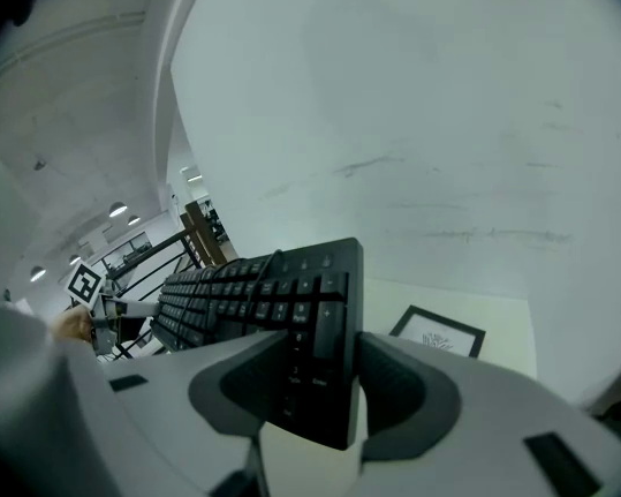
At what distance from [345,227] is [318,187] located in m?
0.123

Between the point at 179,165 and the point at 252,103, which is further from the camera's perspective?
the point at 179,165

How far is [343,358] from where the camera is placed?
0.095 m

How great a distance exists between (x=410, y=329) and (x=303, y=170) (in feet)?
1.425

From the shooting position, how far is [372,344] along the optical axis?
8.7 cm

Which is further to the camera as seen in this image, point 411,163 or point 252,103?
point 252,103

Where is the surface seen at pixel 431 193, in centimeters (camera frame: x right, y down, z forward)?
(21.3, -9.9, 25.7)

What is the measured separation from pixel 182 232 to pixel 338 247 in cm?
224.9

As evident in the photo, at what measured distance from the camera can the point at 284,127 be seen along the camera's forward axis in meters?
0.393

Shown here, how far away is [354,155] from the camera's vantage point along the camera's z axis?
12.58 inches

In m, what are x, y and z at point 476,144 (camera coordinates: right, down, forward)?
(0.248, -0.159, 0.170)

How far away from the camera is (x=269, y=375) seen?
88 mm

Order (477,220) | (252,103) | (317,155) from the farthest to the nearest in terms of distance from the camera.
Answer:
(252,103) → (317,155) → (477,220)

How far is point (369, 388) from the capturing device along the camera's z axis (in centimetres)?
8.6

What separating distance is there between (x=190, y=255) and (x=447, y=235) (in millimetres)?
2390

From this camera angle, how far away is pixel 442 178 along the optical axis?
0.231 m

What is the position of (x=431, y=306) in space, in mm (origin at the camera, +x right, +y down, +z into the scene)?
(249, 122, 301)

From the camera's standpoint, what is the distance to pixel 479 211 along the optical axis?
8.30 inches

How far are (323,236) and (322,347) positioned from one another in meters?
0.416

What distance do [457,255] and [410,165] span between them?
19.7 centimetres

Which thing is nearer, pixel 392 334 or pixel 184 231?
pixel 392 334

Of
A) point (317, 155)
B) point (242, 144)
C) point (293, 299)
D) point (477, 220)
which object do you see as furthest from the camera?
point (242, 144)

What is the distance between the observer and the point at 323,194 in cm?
42.5
